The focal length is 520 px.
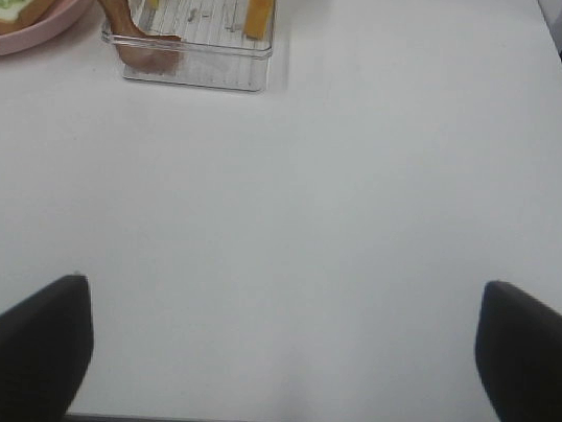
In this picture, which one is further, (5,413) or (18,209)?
(18,209)

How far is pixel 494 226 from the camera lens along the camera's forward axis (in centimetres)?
39.3

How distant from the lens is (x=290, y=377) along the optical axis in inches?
12.81

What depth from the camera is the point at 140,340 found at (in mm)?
330

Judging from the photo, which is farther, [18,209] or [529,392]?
[18,209]

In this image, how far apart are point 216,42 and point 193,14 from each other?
4.4 cm

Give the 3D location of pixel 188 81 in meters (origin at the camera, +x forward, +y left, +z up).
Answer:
(0.434, 0.078, 0.108)

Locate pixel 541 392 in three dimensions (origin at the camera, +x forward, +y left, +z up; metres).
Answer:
(0.098, -0.048, -0.033)

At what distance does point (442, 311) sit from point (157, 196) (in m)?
0.215

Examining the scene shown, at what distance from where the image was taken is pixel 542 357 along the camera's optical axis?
3.83 inches

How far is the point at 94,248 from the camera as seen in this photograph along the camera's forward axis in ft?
1.173

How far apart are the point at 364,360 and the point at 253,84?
0.239 m

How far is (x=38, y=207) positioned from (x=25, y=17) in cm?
18.2

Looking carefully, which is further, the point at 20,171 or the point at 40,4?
the point at 40,4

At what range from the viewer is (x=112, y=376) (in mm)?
318

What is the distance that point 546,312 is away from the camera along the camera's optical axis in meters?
0.103

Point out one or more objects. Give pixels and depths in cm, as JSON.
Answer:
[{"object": "plate", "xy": [19, 40], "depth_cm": 42.0}]

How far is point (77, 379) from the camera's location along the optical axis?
0.115m
